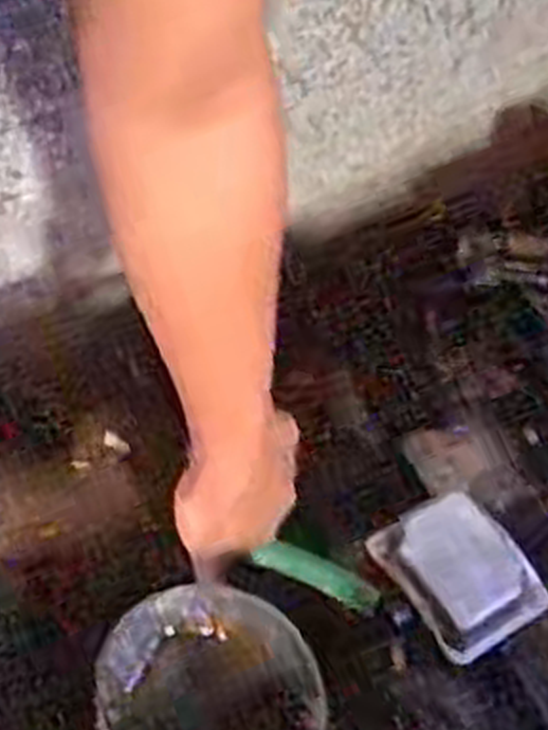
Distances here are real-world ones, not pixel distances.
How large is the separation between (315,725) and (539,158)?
3.006ft

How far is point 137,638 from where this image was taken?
2.137 ft

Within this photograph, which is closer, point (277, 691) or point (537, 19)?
point (277, 691)

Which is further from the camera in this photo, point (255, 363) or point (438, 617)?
point (438, 617)

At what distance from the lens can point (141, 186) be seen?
47.1cm

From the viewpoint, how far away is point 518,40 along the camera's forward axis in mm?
1263

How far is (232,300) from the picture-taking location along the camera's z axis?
0.51 meters

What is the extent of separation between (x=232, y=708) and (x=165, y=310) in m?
0.23

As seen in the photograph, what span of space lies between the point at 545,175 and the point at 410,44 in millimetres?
276

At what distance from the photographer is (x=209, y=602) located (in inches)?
25.83

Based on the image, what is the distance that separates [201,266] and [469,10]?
80.0 centimetres

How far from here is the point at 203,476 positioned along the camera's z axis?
0.59 m

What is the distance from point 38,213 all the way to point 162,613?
1.743ft

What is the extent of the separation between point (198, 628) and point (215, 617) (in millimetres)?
12

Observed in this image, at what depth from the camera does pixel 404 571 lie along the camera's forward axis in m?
0.69

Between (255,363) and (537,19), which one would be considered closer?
(255,363)

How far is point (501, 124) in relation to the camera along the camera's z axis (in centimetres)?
138.3

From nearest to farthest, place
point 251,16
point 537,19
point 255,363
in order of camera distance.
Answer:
point 251,16 → point 255,363 → point 537,19

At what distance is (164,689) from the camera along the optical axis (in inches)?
25.17

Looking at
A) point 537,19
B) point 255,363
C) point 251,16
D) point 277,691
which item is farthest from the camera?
point 537,19

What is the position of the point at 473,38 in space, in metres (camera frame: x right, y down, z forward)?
(0.218, -0.357, 1.226)

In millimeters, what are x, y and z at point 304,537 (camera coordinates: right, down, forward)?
(18, 105, 730)

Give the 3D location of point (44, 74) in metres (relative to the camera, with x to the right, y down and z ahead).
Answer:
(-0.207, -0.262, 0.992)
